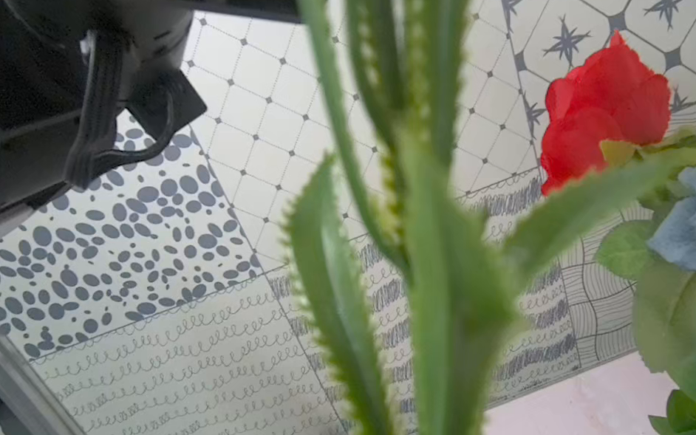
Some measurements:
closer one? point 270,314 / point 597,131
point 597,131
Who's closer to the camera, point 662,129 or point 100,115?
point 100,115
Find the distance between point 209,97 and the camera. (in centimeters) Number only.
56.2
Estimate the distance between the camera and point 295,377. (in centimeters) Number only.
66.9
I want to know how far point 284,350 is from the camera. (in centimeters) Number only.
65.6
